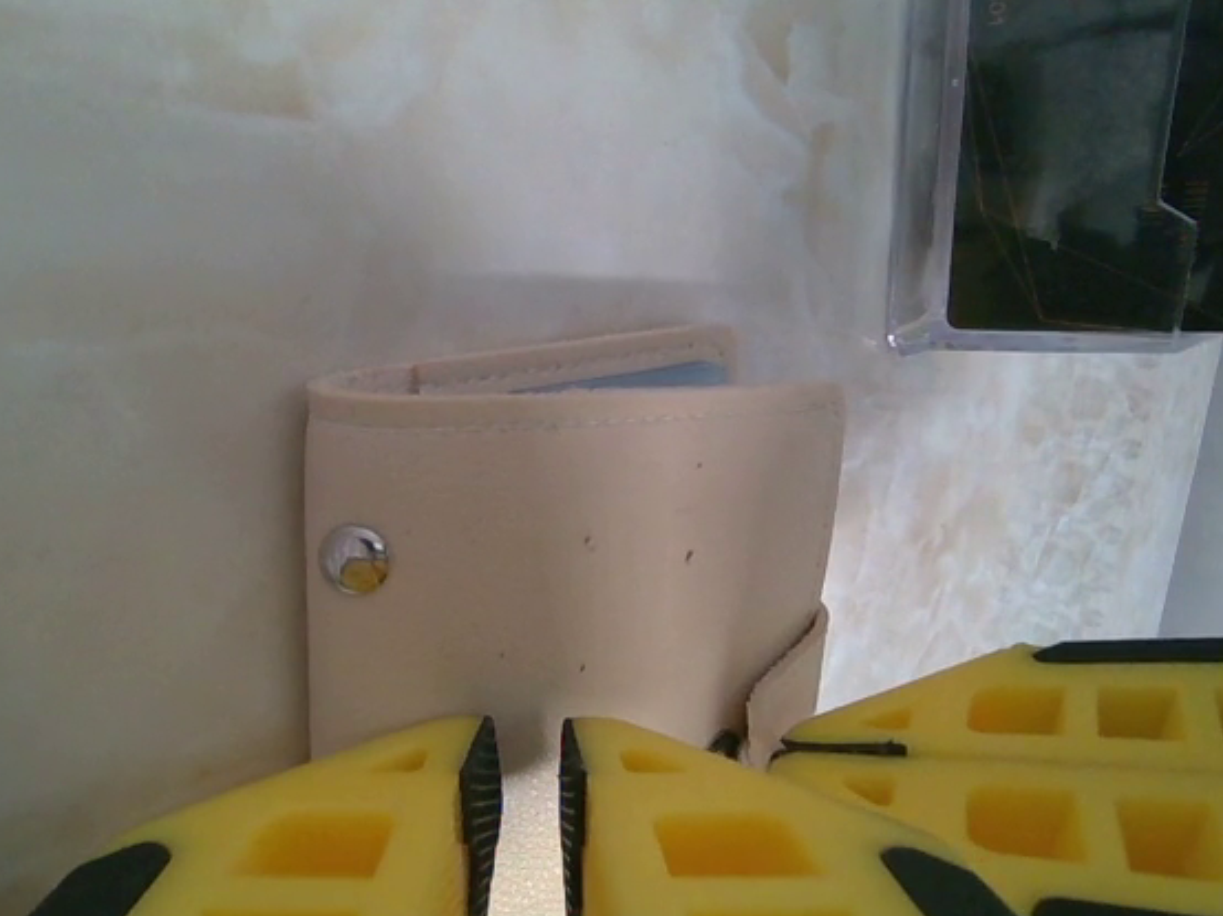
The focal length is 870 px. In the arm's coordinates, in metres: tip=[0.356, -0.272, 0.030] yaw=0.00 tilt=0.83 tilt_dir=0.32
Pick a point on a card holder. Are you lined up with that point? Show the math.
Card holder: at (575, 544)
Going straight down, the gripper lands at: (522, 756)
Gap right in the image ~ 0.006 m
Gap up in the image ~ 0.024 m
Image right, in the arm's axes = (cos(yaw), sin(yaw)) = (cos(0.00), sin(0.00)) = (1.000, 0.000)
Image up, in the arm's axes = (-sin(yaw), cos(yaw)) = (0.000, 1.000)
Move = gap right * image right + gap up * image up = 0.006 * (1.000, 0.000) + 0.024 * (0.000, 1.000) = (0.006, 0.024) m
New position = tip + move = (0.356, -0.272) + (0.006, 0.024) = (0.362, -0.248) m
Distance to move = sqrt(0.006**2 + 0.024**2) = 0.025 m
Lined up (within 0.02 m)? 0.025 >= 0.02, so no
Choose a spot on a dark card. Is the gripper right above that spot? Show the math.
Dark card: at (1080, 148)
Going straight down, the gripper lands at: (522, 756)
Gap right in the image ~ 0.131 m
Gap up in the image ~ 0.073 m
Image right, in the arm's axes = (cos(yaw), sin(yaw)) = (cos(0.00), sin(0.00)) = (1.000, 0.000)
Image up, in the arm's axes = (-sin(yaw), cos(yaw)) = (0.000, 1.000)
Move = gap right * image right + gap up * image up = 0.131 * (1.000, 0.000) + 0.073 * (0.000, 1.000) = (0.131, 0.073) m
New position = tip + move = (0.356, -0.272) + (0.131, 0.073) = (0.487, -0.199) m
Distance to move = sqrt(0.131**2 + 0.073**2) = 0.150 m
Lined up (within 0.02 m)? 0.150 >= 0.02, so no
